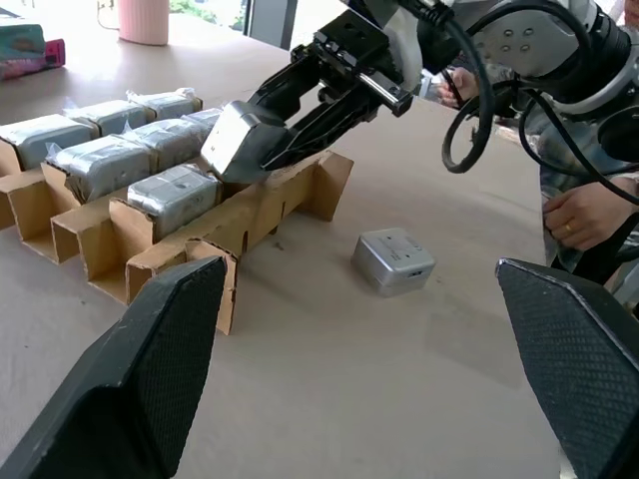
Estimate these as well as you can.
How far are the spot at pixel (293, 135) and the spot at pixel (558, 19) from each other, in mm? about 180 mm
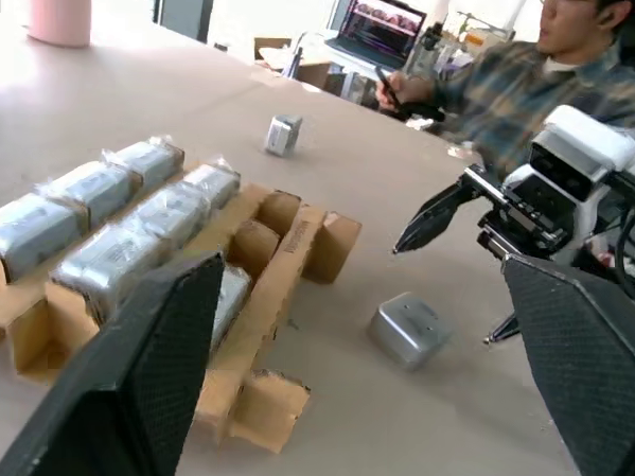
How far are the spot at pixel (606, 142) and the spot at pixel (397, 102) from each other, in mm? about 842 mm
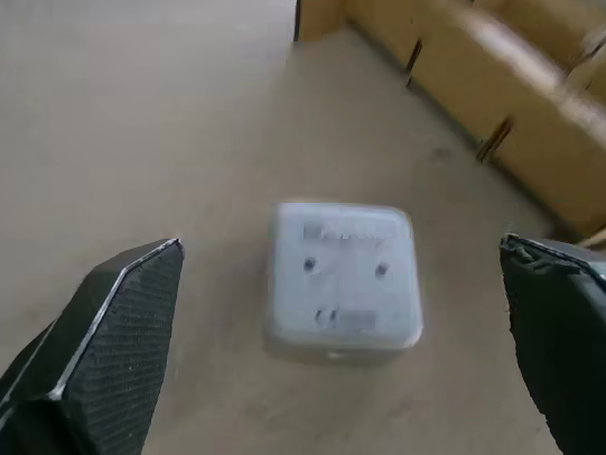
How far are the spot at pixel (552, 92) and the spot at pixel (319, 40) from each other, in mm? about 101 mm
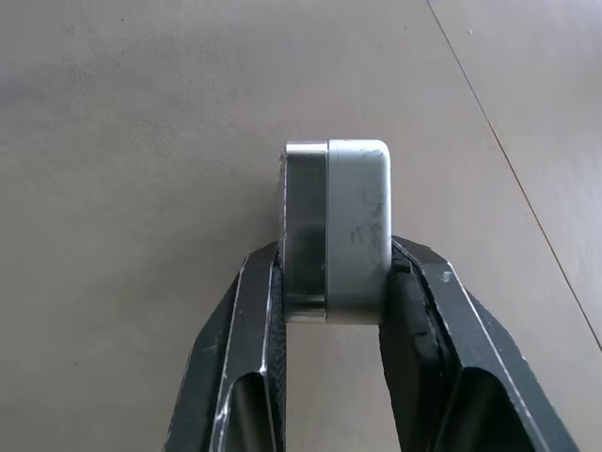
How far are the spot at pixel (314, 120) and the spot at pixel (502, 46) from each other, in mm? about 125 mm
